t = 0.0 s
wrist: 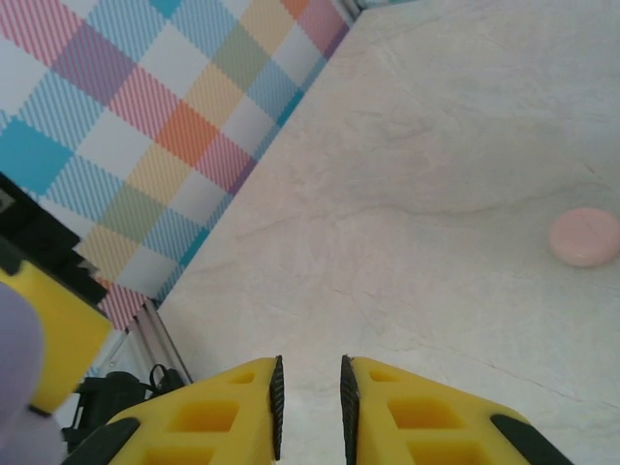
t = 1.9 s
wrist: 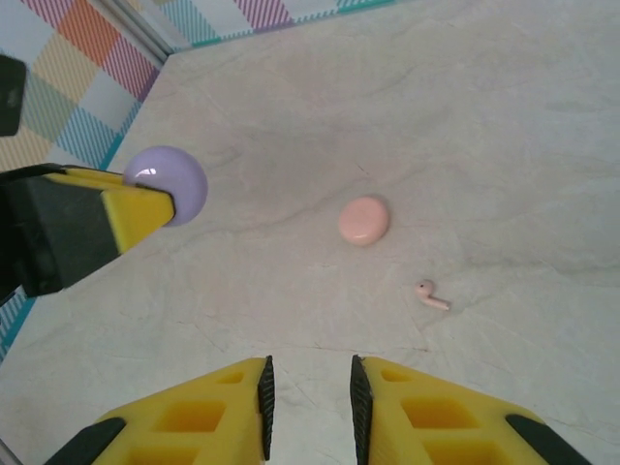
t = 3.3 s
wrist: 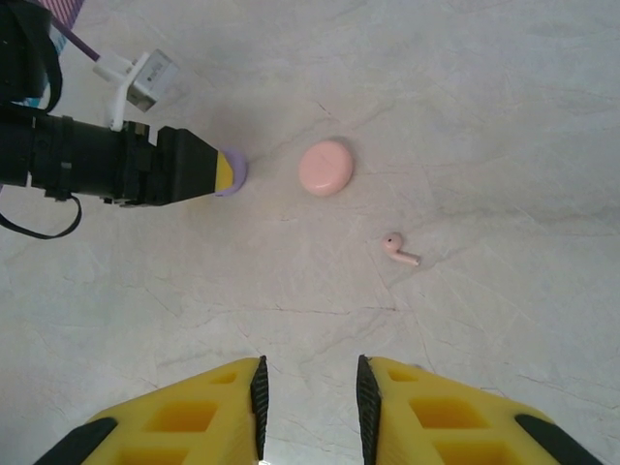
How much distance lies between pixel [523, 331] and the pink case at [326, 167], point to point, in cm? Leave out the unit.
18.9

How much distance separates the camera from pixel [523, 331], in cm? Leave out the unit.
24.6

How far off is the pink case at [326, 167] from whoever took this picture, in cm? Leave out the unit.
32.2

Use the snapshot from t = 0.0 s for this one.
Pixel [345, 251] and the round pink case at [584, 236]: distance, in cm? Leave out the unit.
24.8

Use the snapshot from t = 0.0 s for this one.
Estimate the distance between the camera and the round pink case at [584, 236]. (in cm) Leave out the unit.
29.5

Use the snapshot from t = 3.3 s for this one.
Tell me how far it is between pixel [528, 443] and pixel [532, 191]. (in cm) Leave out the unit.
25.5

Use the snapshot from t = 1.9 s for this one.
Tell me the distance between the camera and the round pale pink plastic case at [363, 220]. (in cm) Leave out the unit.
36.4

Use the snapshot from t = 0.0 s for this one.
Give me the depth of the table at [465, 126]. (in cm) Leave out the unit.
44.6

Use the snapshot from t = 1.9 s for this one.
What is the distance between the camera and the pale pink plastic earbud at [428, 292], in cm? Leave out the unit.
31.6

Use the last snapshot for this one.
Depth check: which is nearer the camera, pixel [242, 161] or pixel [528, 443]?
pixel [528, 443]

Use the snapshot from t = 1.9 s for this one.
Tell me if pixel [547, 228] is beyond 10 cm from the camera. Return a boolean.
true

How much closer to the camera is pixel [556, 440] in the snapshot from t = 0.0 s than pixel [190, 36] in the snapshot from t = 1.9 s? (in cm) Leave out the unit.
49.2

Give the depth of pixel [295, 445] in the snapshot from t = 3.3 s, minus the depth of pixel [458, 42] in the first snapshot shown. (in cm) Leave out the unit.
-23.6

